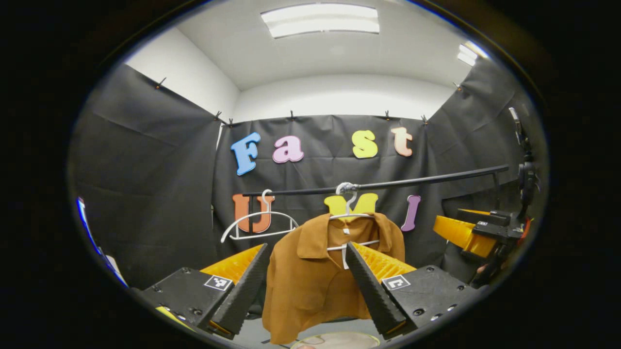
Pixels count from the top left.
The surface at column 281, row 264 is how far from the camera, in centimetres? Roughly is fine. 28 cm
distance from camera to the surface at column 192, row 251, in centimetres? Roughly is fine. 66 cm
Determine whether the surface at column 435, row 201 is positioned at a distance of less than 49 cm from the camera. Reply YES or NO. NO
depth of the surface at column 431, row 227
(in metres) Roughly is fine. 0.72 m
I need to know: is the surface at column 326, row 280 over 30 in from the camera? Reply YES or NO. NO
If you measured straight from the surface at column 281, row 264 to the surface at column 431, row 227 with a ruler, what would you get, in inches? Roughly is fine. 38 in
